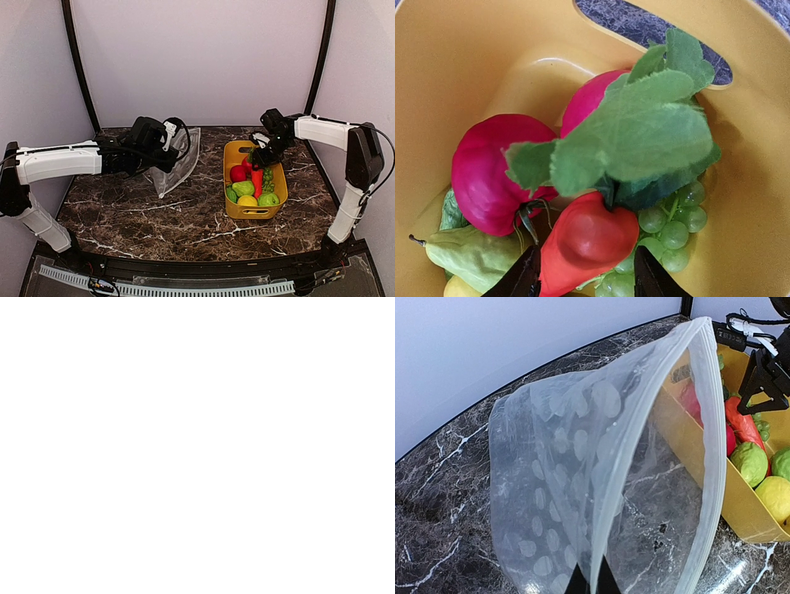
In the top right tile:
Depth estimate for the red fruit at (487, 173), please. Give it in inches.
4.0 inches

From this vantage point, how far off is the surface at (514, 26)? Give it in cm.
11.2 centimeters

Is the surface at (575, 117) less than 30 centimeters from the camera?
Yep

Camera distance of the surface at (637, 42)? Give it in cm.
9.7 centimeters

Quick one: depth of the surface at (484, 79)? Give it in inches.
5.3 inches

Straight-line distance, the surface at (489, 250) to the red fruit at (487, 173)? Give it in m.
0.061 meters

